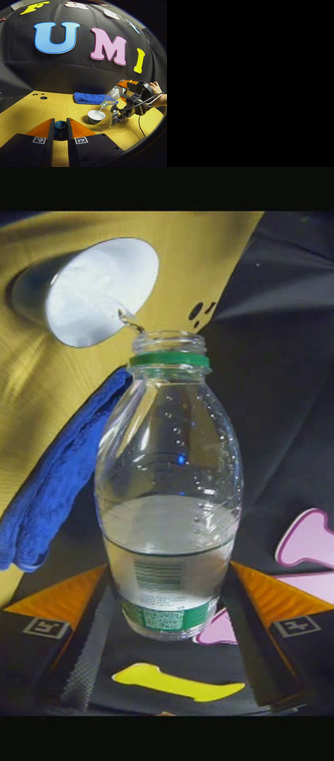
the point at (x=53, y=101) camera range:
46.1 centimetres
the folded blue towel at (x=87, y=98) vs the white-lined teacup at (x=96, y=115) farther:
the folded blue towel
farther from camera (the dark teal teacup lid at (x=60, y=124) vs the wooden table at (x=26, y=116)):
the wooden table
viewer distance to the point at (x=1, y=115):
14.4 centimetres
the point at (x=43, y=124) z distance from camera:
9.5 centimetres
sensor-to-point at (x=36, y=119) distance:
23.3 centimetres
